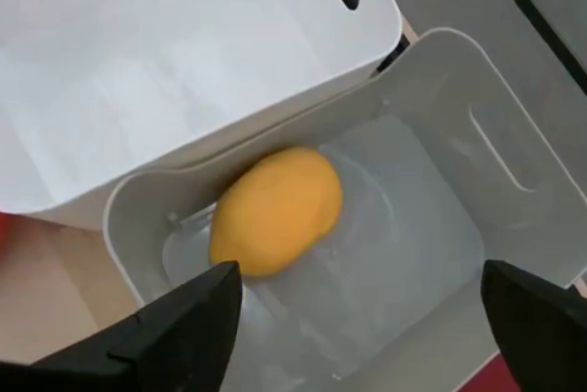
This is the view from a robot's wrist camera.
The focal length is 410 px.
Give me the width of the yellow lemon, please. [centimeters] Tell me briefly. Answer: I'd put it at 4.7 cm.
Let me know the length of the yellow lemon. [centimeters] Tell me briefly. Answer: That's around 7.7 cm.
